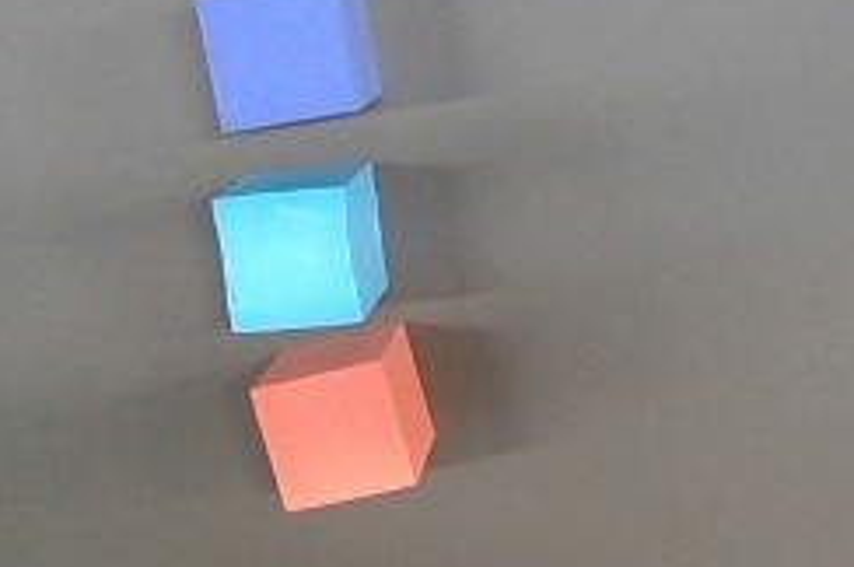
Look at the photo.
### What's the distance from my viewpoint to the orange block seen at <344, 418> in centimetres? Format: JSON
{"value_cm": 59.9}

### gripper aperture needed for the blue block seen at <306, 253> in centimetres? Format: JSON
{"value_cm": 6.8}

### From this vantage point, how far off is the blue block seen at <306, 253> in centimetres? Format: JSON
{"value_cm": 57.5}

